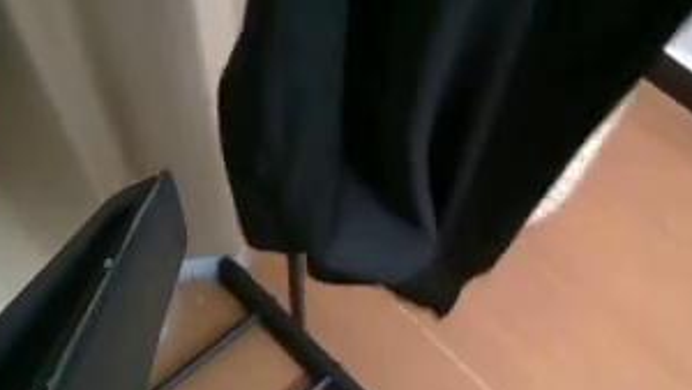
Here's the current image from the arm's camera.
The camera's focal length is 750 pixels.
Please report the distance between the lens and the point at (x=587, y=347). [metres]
about 1.28 m

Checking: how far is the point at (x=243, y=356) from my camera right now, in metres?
about 1.27 m

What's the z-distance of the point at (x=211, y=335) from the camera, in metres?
about 1.29 m

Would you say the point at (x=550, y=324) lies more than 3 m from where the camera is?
no

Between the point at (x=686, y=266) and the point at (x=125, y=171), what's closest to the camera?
the point at (x=125, y=171)

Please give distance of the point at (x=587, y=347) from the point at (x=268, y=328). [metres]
about 0.56 m

